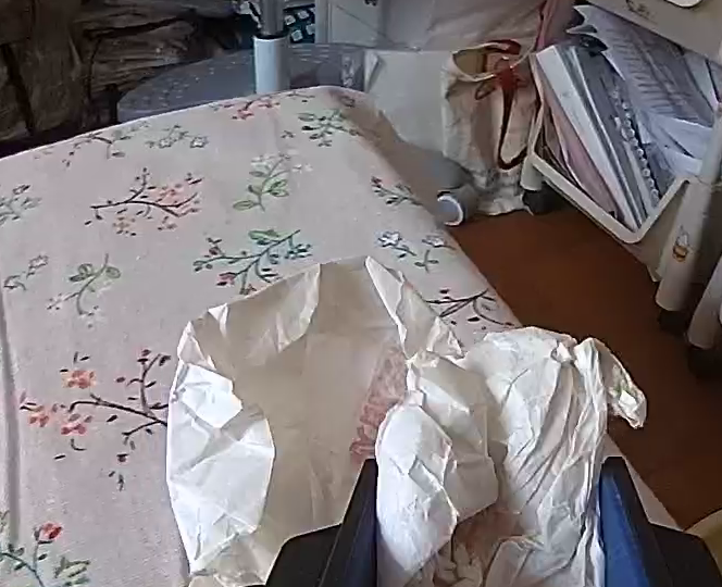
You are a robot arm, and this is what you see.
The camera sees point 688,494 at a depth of 63 cm.
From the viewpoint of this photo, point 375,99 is 94 cm away.
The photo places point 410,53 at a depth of 88 cm.
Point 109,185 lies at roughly 31 cm from the camera.
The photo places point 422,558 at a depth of 9 cm.
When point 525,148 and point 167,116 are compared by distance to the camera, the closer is point 167,116.
